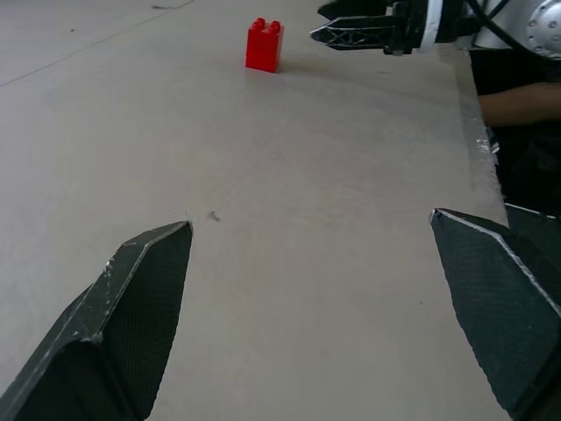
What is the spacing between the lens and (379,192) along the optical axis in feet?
0.769

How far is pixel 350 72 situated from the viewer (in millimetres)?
370

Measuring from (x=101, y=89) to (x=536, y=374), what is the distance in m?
0.336

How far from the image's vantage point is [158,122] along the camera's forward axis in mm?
268

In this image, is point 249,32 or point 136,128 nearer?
point 136,128

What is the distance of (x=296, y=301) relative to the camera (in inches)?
6.57

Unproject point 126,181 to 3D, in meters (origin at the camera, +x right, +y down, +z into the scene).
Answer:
(-0.096, -0.019, 0.216)

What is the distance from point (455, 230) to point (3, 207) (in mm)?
224

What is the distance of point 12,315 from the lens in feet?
0.484

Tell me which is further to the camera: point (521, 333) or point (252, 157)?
point (252, 157)

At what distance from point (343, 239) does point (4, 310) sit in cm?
16.6

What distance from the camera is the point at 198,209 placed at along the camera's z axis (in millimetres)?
205

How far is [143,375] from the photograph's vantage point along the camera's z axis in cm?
6.9

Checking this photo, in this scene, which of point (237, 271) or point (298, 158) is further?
point (298, 158)

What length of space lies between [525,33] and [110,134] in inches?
14.37

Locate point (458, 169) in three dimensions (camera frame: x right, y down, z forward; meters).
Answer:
(0.136, -0.032, 0.263)

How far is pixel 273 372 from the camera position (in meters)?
0.141
